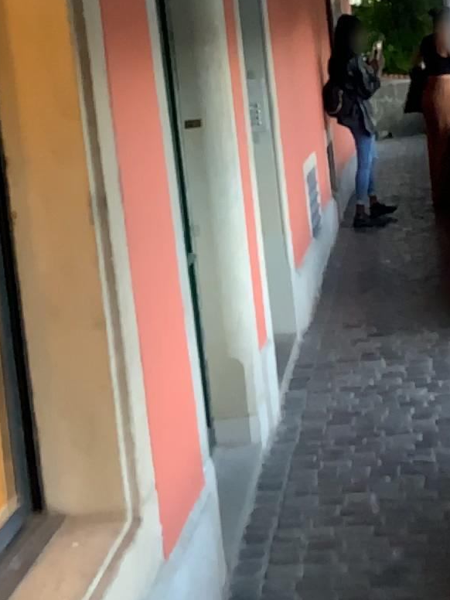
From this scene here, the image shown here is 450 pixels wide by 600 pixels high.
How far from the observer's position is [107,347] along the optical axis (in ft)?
9.02

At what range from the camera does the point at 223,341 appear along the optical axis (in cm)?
462

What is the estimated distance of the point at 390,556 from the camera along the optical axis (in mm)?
3693

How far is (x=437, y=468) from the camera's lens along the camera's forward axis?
432cm

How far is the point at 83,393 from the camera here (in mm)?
2752

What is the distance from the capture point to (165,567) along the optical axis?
2923 mm

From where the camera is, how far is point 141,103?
119 inches

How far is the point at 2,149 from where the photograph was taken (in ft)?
8.61
